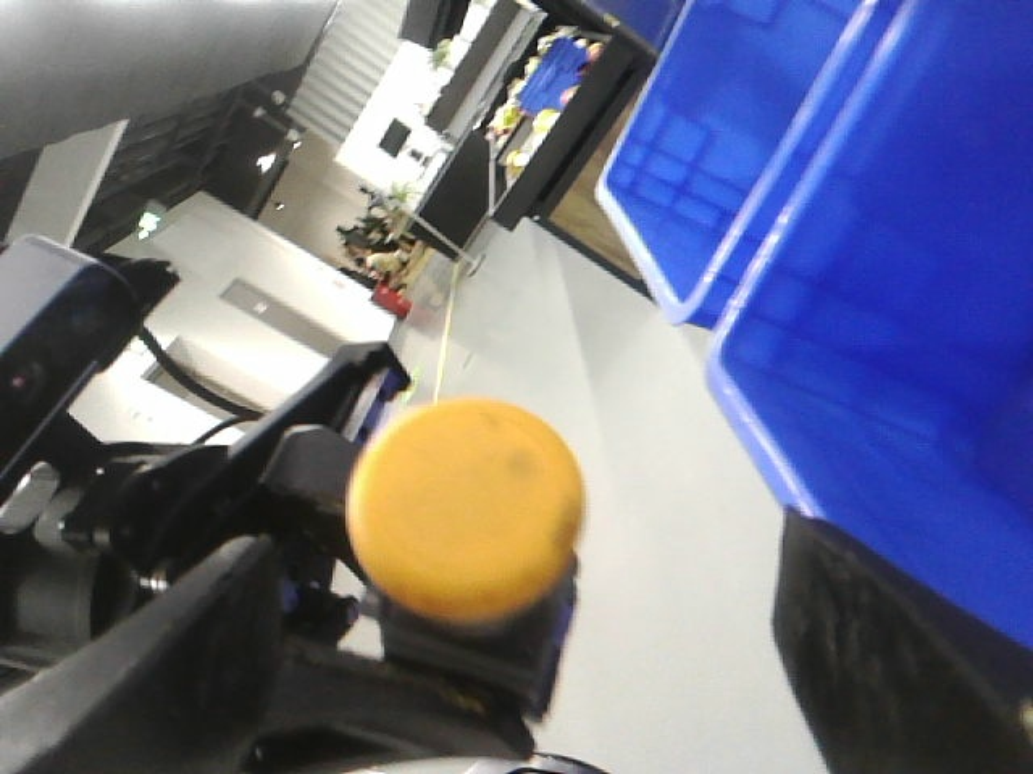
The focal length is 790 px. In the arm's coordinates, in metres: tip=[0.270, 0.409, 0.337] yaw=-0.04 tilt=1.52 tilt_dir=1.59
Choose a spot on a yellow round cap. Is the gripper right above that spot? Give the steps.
Yellow round cap: at (468, 492)
Where the gripper would land: (531, 586)
Gap right in the image ~ 0.001 m
Gap up in the image ~ 0.012 m
Image right, in the arm's axes = (cos(yaw), sin(yaw)) = (cos(-0.04), sin(-0.04)) = (0.999, -0.040)
Image up, in the arm's axes = (-sin(yaw), cos(yaw)) = (0.040, 0.999)
Move = gap right * image right + gap up * image up = 0.001 * (0.999, -0.040) + 0.012 * (0.040, 0.999) = (0.001, 0.012) m
Target = tip + move = (0.270, 0.409) + (0.001, 0.012) = (0.271, 0.421) m
Length of the move = sqrt(0.001**2 + 0.012**2) = 0.012 m
Lined up (within 0.02 m)? 0.012 < 0.02, so yes
